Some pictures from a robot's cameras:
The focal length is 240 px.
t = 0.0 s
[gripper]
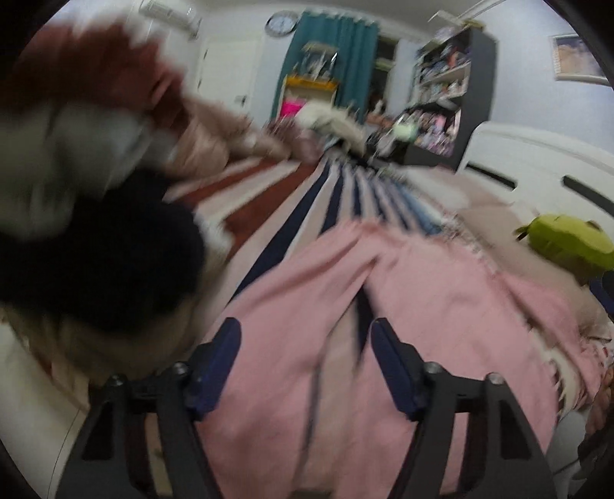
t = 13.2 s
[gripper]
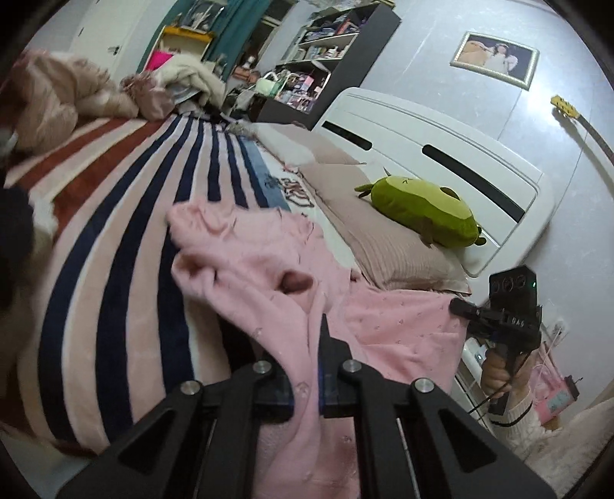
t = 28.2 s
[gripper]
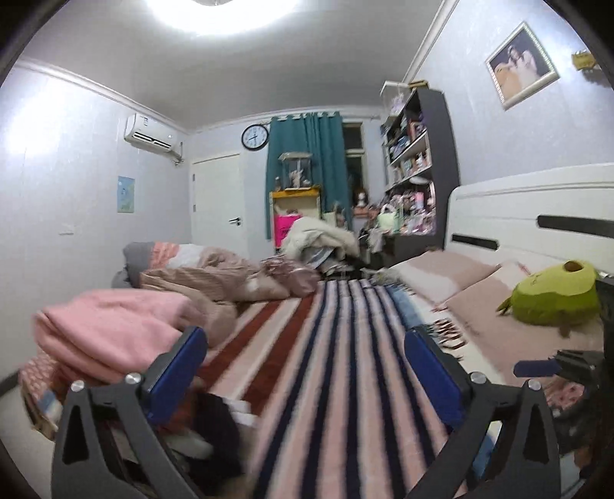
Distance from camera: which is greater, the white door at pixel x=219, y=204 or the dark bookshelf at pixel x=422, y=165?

Farther: the white door

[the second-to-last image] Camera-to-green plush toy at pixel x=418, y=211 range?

Somewhere near 0.604 m.

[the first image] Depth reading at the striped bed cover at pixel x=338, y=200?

Depth: 0.680 m.

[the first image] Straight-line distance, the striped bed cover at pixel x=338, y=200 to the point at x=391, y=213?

Estimated: 0.169 m.

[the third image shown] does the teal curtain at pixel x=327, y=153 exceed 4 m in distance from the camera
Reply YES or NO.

NO

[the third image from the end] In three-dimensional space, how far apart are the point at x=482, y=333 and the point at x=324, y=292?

0.247 m or so.

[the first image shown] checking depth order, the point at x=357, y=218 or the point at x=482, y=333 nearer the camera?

That would be the point at x=482, y=333.

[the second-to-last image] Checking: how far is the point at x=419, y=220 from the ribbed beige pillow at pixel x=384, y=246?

The distance is about 0.172 m.

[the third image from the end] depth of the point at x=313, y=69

2.173 m, roughly.

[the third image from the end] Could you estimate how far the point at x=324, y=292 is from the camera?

Looks like 0.274 m.

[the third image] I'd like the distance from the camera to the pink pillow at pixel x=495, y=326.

Roughly 0.530 m from the viewpoint.

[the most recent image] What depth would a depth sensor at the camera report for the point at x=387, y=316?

Roughly 0.920 m from the viewpoint.

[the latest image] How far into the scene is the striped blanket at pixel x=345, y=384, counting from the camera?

That's 0.521 m.

